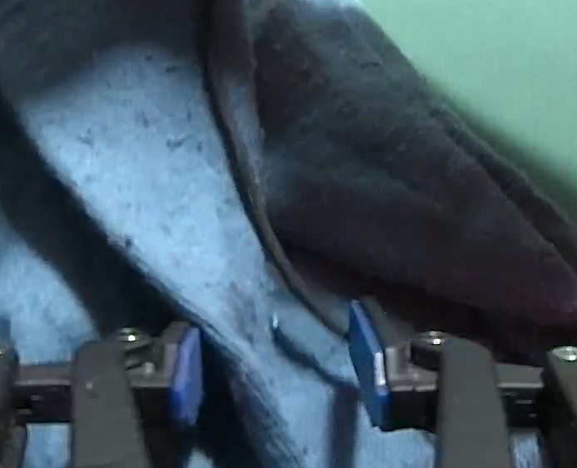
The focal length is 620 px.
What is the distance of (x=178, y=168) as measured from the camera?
0.573 ft

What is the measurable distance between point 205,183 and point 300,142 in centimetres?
4.8

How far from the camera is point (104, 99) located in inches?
6.94

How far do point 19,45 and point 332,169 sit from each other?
0.111 meters

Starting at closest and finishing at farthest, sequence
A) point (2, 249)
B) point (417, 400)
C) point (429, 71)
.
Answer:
point (417, 400) < point (2, 249) < point (429, 71)

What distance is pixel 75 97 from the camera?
17.3 cm

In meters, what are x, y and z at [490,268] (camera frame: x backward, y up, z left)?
(-0.202, -0.013, -0.068)

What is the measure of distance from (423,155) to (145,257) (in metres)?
0.106

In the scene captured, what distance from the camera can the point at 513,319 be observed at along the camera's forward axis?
20.7 centimetres

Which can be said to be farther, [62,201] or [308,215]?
[308,215]

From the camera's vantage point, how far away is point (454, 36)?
0.328 m

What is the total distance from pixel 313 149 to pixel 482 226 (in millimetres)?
63

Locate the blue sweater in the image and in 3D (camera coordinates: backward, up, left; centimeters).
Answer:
(147, 156), at (-17.3, 2.1, 4.0)

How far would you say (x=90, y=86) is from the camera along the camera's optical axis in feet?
0.581

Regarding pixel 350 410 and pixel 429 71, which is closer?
pixel 350 410

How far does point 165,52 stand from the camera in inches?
7.52

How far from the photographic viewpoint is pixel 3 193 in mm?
171

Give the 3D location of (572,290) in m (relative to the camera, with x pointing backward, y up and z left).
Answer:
(-0.201, -0.022, -0.099)
